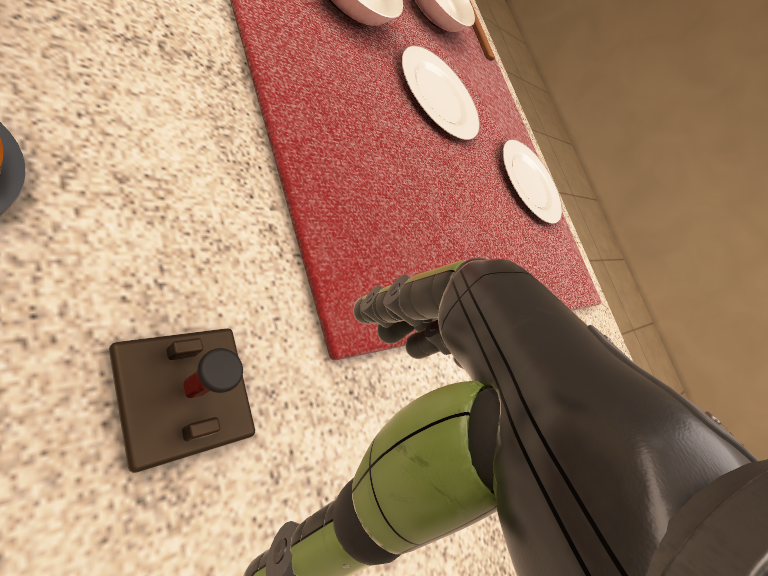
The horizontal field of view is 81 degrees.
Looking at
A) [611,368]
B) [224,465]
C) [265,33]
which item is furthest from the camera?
[265,33]

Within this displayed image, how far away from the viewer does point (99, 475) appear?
322 mm

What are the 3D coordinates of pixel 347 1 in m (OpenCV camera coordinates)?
(-0.056, -0.438, 0.691)

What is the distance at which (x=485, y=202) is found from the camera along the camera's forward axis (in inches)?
31.88

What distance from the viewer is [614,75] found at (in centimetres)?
399.4

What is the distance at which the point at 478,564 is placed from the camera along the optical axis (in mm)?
509

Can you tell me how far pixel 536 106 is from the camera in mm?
4074

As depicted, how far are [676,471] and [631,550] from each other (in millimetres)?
14

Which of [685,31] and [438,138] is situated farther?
[685,31]

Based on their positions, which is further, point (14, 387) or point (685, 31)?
point (685, 31)

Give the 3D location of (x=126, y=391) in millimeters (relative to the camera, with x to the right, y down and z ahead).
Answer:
(-195, 78, 342)

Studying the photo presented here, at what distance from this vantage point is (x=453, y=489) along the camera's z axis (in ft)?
0.31

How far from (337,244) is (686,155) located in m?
4.11

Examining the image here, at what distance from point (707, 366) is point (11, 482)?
4.40 meters

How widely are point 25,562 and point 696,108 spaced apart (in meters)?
4.55

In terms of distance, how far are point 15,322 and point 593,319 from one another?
94.1cm

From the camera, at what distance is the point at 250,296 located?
0.45 m

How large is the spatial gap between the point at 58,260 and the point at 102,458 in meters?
0.16

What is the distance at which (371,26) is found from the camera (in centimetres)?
78.6

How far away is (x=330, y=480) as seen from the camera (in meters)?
0.43

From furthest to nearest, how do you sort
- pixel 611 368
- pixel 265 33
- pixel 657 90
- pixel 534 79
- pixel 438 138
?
1. pixel 534 79
2. pixel 657 90
3. pixel 438 138
4. pixel 265 33
5. pixel 611 368

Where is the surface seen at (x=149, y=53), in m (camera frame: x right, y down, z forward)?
(-0.252, -0.252, 0.485)

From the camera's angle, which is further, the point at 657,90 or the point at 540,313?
the point at 657,90
